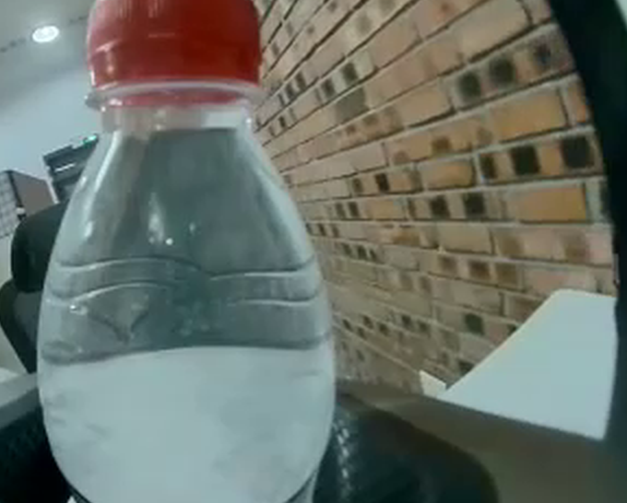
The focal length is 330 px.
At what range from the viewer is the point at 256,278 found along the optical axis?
2.45 inches

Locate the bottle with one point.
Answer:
[182, 372]

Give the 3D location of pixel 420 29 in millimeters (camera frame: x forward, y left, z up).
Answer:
(463, -187, 329)

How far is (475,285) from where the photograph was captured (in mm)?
628

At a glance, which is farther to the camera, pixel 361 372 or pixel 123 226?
pixel 361 372

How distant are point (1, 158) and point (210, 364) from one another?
4613 mm

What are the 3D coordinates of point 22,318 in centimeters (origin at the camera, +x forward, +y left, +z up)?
(52.4, 60.2, -17.0)

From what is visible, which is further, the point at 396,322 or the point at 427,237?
the point at 396,322

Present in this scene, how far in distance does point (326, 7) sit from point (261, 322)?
2.379ft

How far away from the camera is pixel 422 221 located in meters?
0.682

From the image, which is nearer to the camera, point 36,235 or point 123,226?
point 123,226

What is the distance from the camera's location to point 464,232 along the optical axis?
1.973 ft

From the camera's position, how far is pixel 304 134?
2.964ft

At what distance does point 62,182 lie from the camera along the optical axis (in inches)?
129.33

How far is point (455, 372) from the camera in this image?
2.520 ft

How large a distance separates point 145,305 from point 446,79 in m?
0.558

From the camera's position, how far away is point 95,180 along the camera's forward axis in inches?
2.08
